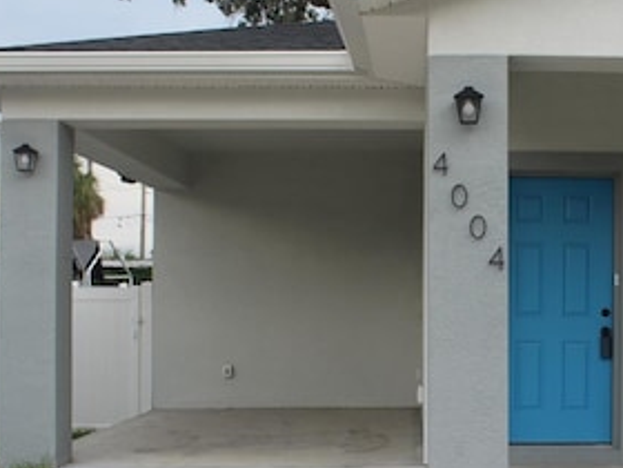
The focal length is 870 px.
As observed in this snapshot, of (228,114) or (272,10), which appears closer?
(228,114)

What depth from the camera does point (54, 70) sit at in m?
6.74

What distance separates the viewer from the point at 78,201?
3382cm

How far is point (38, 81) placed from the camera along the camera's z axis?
697 centimetres

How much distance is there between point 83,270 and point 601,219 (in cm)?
1558

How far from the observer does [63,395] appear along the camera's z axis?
7.17m

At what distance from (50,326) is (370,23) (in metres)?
3.48

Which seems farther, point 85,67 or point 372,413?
point 372,413

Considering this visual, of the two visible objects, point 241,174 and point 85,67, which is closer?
point 85,67

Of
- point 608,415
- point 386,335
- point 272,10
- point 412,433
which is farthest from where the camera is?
point 272,10

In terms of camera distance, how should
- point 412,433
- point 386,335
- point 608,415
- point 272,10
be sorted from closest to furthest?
1. point 608,415
2. point 412,433
3. point 386,335
4. point 272,10

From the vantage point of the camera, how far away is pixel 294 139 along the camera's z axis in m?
9.37

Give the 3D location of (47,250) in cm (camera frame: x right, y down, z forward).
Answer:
(-196, 14, 710)

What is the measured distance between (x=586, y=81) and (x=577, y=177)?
76 centimetres

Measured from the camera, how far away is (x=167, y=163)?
991 centimetres

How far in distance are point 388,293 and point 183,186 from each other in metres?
2.70

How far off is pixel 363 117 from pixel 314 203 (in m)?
3.96

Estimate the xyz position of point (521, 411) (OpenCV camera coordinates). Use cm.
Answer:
(168, 142, 679)

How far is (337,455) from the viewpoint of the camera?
7.57 m

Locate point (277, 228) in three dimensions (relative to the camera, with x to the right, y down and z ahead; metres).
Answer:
(-0.39, -0.06, 10.82)

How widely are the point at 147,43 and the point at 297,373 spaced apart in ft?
14.4

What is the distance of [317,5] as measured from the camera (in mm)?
19135

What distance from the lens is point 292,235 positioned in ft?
35.4
